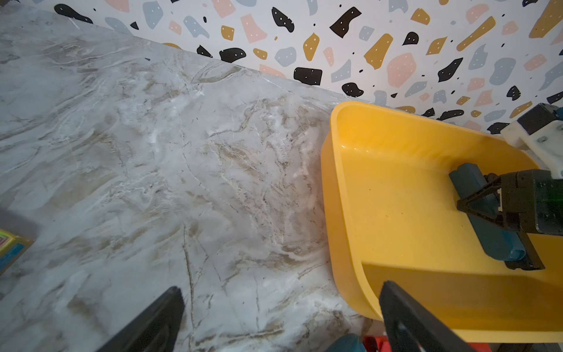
| fingers to the shallow yellow plastic tray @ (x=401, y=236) forward along the gripper's pointing direction (centimetres) | 13.9 |
| lateral correction for the shallow yellow plastic tray | right |
